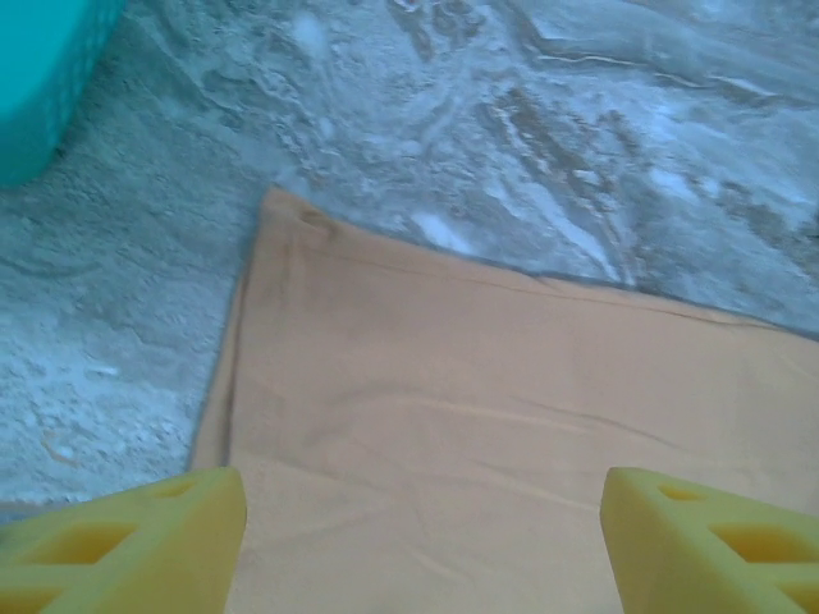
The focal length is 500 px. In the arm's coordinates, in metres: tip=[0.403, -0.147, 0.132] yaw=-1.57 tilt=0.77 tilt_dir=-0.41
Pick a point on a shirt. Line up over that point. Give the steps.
Shirt: at (486, 436)
Spot straight below the gripper: (317, 463)
Error right in the picture ~ 0.074 m
Error up in the picture ~ 0.010 m
Picture right, in the arm's axes = (cos(yaw), sin(yaw)) = (cos(-1.57), sin(-1.57)) = (0.001, -1.000)
Picture up, in the arm's axes = (-sin(yaw), cos(yaw)) = (1.000, 0.001)
Move = error right * picture right + error up * picture up = 0.074 * (0.001, -1.000) + 0.010 * (1.000, 0.001) = (0.010, -0.074) m
New position = tip + move = (0.403, -0.147) + (0.010, -0.074) = (0.413, -0.221) m
Distance to move = sqrt(0.010**2 + (-0.074)**2) = 0.075 m
Lined up before the move (within 0.02 m)? 0.075 >= 0.02, so no
